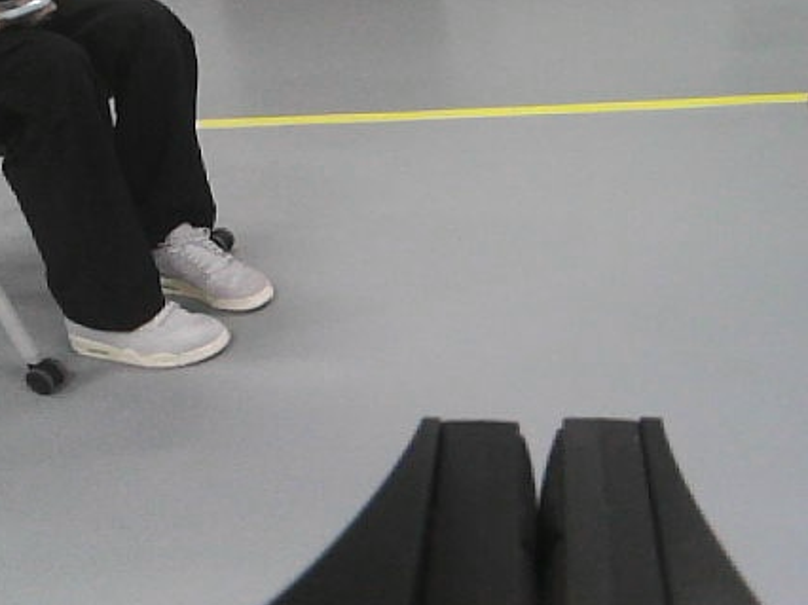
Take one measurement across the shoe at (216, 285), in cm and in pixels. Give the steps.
True size ~ 19.2 cm
Opposite edges: (164, 242), (246, 309)
Size in the image = sqrt((246 - 164)**2 + (309 - 242)**2) = 106 px
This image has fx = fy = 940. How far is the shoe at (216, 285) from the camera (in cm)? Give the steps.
Depth = focal length * true size / size in the image = 940 * 19.2 / 106 = 170.3 cm
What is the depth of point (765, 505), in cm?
127.7
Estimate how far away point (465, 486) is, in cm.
11.9
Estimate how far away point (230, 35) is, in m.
3.069
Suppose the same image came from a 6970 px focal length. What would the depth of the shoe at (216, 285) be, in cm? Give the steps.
Depth = focal length * true size / size in the image = 6970 * 19.2 / 106 = 1262.5 cm
